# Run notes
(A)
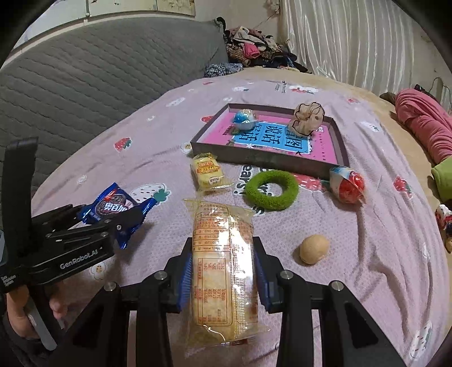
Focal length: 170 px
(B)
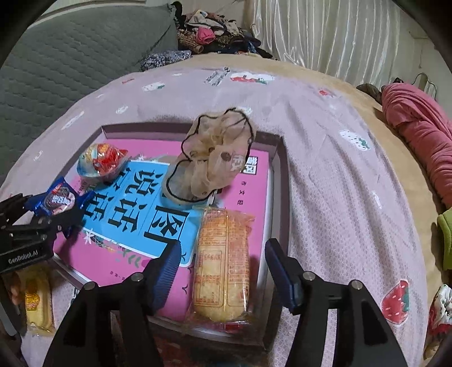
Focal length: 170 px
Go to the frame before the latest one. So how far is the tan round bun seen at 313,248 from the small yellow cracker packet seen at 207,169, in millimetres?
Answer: approximately 192 millimetres
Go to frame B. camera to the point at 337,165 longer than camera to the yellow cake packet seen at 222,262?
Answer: yes
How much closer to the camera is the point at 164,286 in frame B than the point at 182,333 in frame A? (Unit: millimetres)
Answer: 49 millimetres
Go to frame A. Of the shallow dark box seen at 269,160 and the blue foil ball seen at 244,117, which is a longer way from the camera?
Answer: the blue foil ball
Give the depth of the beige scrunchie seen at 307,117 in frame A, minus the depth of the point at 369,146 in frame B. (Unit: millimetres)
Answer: 91 millimetres
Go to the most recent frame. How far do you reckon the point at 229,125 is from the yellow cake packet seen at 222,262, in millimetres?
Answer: approximately 122 millimetres
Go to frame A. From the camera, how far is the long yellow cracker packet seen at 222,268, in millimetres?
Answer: approximately 92 millimetres
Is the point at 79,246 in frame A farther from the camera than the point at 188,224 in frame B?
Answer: no
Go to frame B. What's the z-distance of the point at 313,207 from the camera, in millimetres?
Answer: approximately 171 millimetres
